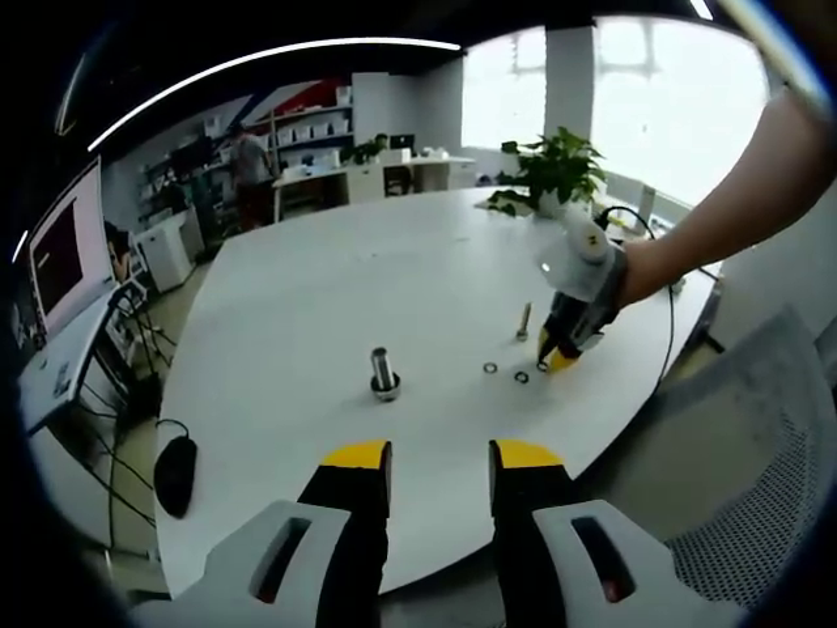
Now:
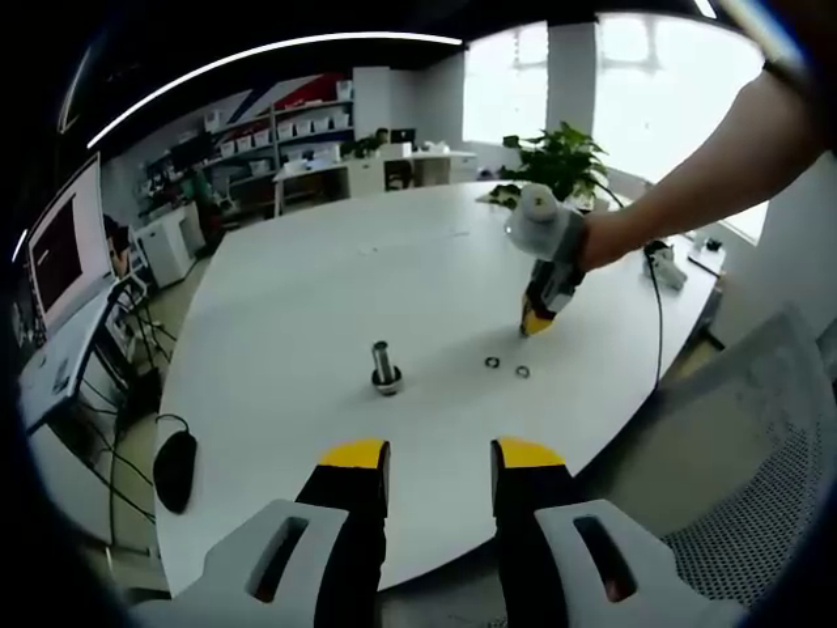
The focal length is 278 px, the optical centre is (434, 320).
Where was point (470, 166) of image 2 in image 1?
[469, 172]
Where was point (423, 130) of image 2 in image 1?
[422, 135]
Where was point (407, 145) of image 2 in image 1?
[406, 151]
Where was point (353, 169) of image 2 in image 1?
[353, 175]
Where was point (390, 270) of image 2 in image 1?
[389, 276]
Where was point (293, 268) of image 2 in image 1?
[293, 275]
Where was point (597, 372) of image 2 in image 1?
[595, 376]
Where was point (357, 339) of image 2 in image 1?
[356, 345]
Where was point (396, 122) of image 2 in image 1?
[395, 128]
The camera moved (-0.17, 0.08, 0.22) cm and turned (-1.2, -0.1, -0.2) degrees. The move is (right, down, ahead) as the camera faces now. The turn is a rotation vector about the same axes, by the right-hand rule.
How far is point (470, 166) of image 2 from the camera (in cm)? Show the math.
Match in image 1: (469, 172)
Lens distortion: too large to triangulate
Depth by eye: about 305.8 cm
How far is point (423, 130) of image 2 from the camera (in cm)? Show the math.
Match in image 1: (422, 135)
Lens distortion: too large to triangulate
Depth by eye: about 418.5 cm
